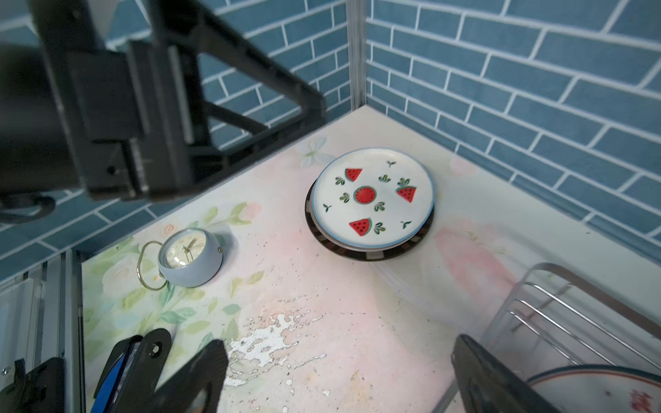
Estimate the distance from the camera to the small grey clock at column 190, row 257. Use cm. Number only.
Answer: 36.0
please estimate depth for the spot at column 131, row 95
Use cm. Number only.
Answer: 8.0
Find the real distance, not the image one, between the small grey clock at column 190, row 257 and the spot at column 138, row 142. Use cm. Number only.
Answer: 33.4
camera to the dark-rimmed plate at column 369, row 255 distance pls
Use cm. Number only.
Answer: 35.3
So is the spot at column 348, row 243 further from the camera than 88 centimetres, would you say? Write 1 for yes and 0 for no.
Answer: 0
